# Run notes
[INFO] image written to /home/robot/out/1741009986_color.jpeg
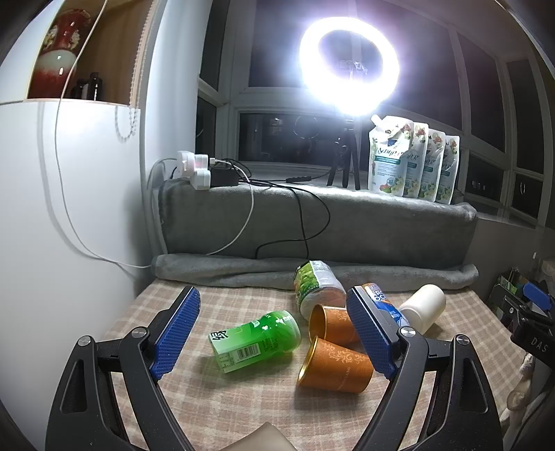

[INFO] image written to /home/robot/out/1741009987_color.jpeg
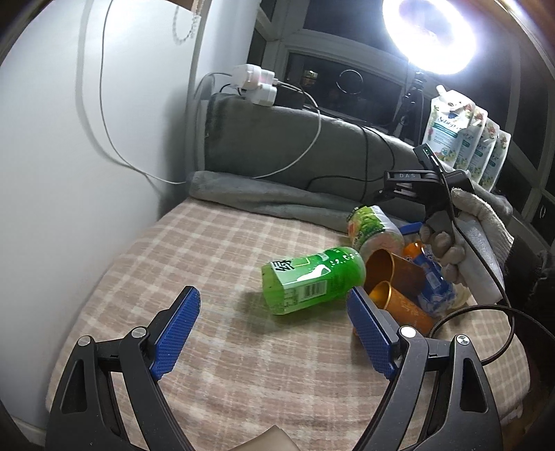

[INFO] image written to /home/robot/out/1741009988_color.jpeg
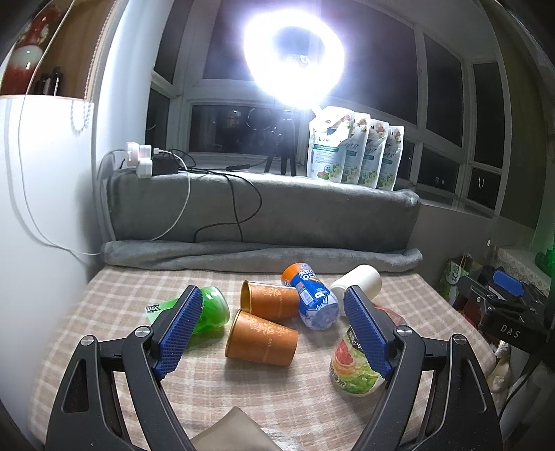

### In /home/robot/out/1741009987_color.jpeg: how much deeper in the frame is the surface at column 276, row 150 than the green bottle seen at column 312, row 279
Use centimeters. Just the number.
17.2

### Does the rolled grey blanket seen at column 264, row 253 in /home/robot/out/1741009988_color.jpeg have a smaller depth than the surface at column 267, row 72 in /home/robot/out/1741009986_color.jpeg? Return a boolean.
True

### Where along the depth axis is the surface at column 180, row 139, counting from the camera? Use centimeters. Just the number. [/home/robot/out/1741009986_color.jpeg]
57.2

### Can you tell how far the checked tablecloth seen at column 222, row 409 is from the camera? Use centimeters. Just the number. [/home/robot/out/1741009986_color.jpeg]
18.0

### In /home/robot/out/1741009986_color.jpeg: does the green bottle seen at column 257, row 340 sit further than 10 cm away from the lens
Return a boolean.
True

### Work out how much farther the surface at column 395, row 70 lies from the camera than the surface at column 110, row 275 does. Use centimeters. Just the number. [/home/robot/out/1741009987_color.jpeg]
51.0

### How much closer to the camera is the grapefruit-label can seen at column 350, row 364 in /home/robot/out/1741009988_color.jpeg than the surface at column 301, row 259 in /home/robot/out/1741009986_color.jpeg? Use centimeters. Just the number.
25.5

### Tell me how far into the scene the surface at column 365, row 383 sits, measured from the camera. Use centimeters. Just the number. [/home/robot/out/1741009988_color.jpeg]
18.7

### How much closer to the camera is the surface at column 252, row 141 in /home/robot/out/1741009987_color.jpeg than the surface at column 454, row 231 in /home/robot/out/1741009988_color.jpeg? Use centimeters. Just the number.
19.0

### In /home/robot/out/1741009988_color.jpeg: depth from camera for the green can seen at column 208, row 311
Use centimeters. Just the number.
27.0

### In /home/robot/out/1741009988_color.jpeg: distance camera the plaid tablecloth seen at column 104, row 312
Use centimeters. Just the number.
26.5

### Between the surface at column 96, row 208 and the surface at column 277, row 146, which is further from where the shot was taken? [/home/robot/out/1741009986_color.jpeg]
surface at column 277, row 146

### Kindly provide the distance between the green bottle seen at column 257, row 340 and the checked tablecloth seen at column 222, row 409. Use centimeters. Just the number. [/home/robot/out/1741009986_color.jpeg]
10.4

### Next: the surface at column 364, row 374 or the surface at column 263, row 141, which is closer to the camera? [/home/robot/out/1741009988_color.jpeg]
surface at column 364, row 374

